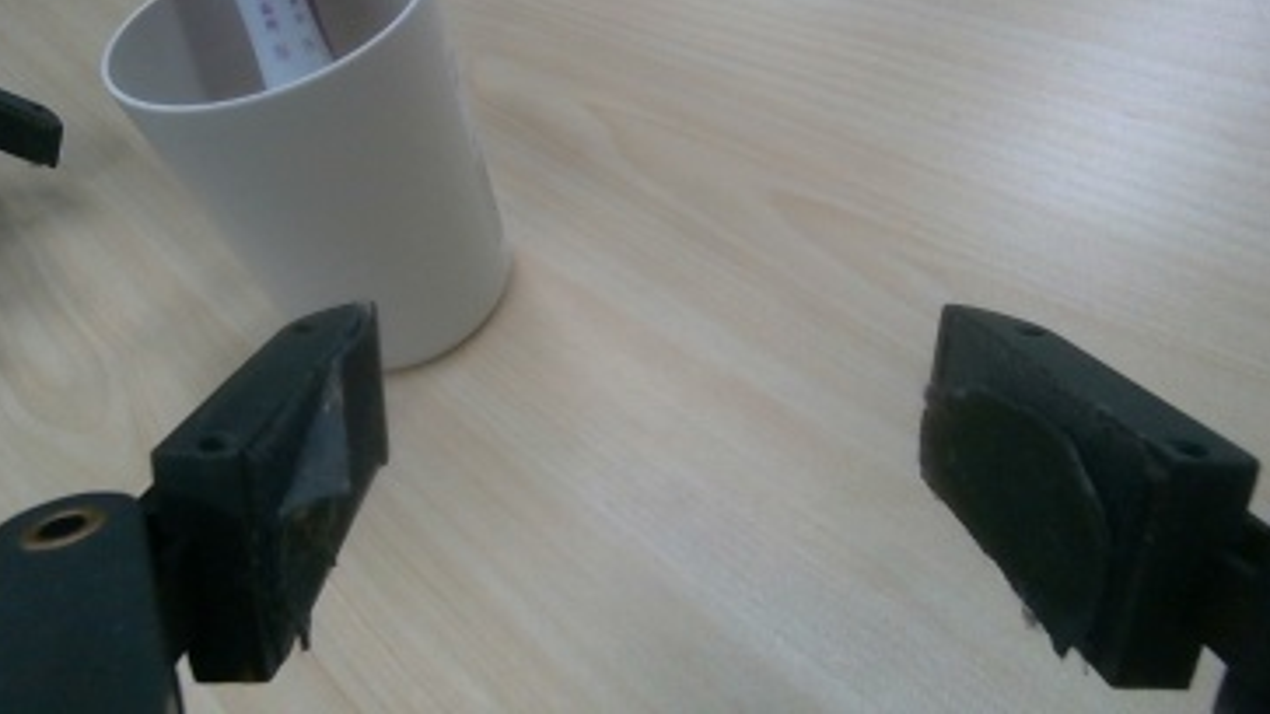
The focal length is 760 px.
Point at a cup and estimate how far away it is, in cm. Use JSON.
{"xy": [323, 173], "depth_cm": 16.8}
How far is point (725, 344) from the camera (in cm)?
20.9
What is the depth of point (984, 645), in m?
0.152
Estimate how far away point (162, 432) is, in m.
0.225
